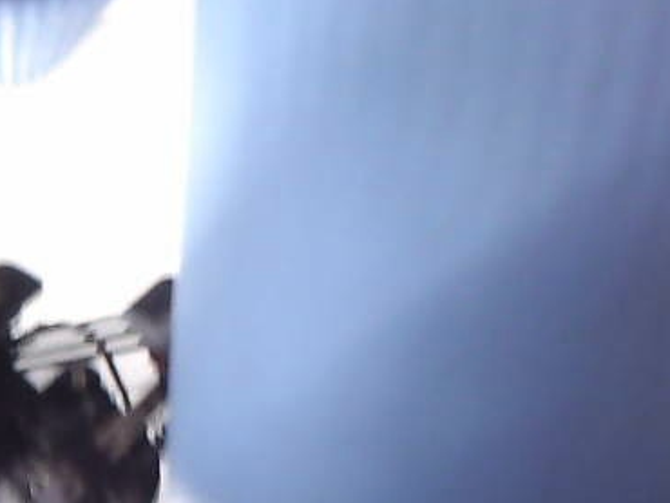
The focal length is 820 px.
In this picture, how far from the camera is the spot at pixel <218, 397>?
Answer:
79 mm
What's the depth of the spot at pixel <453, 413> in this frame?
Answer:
74 mm
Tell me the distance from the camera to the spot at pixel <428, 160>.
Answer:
71 mm
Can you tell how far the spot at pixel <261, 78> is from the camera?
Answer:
73 mm
